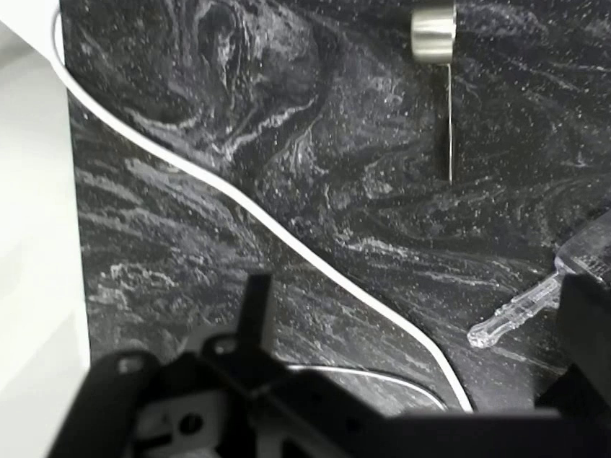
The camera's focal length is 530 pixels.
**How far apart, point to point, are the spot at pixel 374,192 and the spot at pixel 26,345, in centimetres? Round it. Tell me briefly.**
Going straight from the spot at pixel 374,192 to the spot at pixel 26,345 covers 48 centimetres.

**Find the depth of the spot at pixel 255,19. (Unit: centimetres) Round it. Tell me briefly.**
From the lens, the spot at pixel 255,19 is about 38 centimetres away.

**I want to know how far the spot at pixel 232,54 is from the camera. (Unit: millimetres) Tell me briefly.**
In camera coordinates, the spot at pixel 232,54 has a depth of 402 millimetres.

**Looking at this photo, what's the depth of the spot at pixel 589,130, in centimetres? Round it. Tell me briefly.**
The distance from the camera to the spot at pixel 589,130 is 37 centimetres.

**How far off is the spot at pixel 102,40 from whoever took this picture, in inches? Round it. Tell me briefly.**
The estimated depth of the spot at pixel 102,40 from the camera is 17 inches.

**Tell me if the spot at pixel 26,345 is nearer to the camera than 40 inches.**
yep

